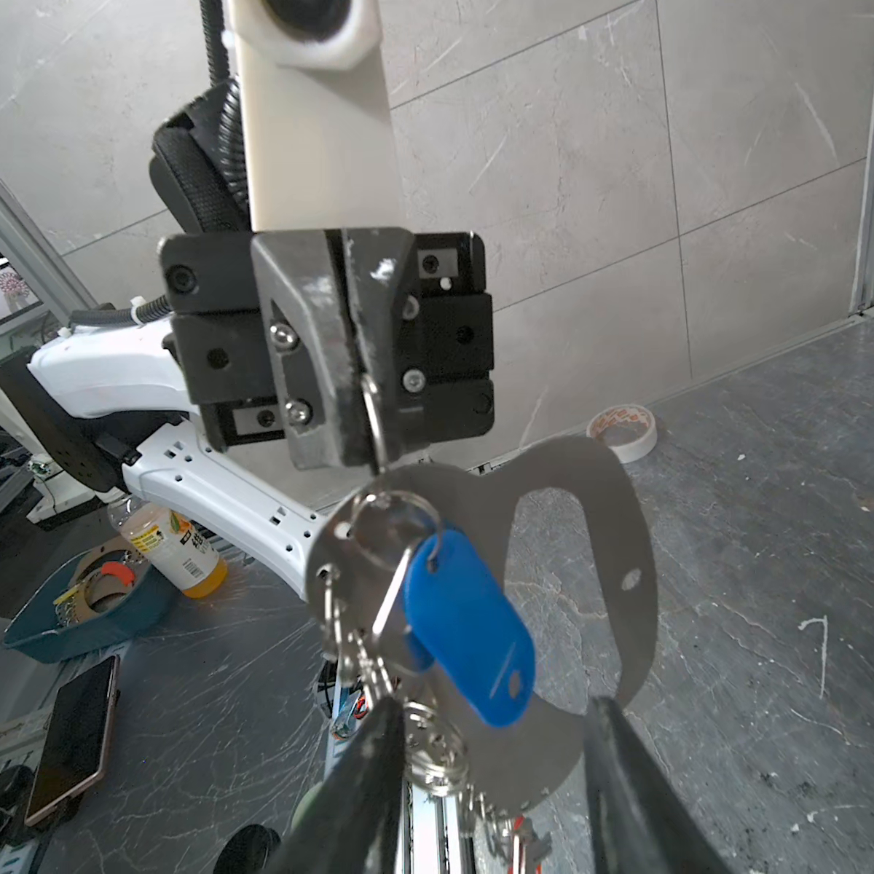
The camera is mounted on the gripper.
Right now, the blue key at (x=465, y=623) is 18 millimetres from the gripper tips.
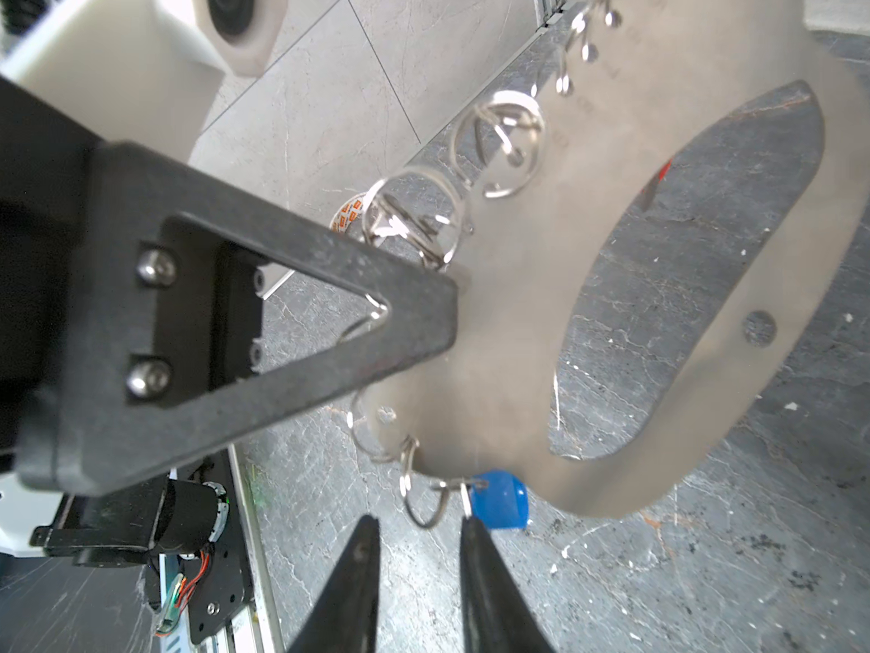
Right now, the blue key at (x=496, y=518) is 21 millimetres from the gripper tips.
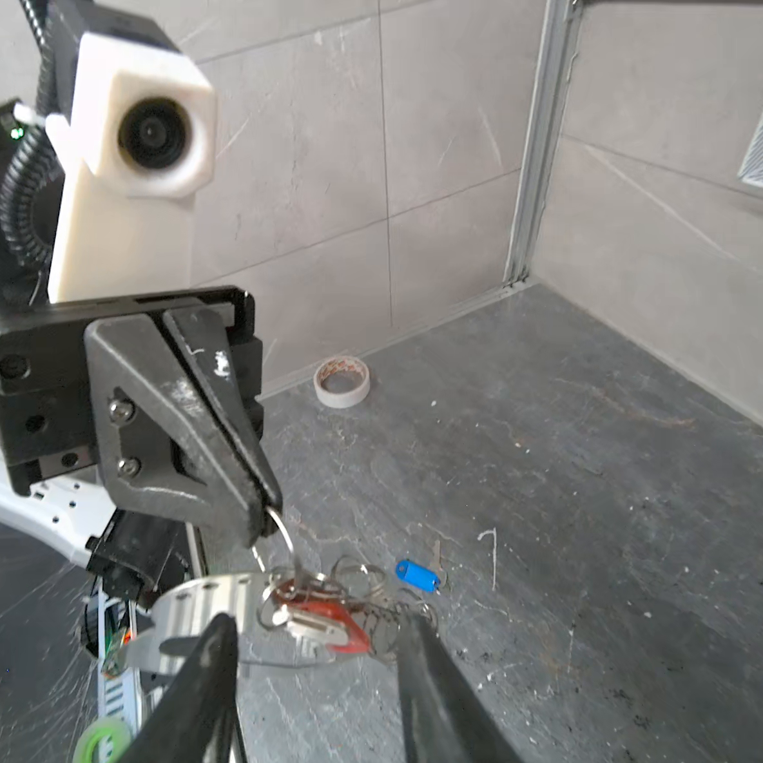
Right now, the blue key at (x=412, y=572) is 440 millimetres from the gripper tips.
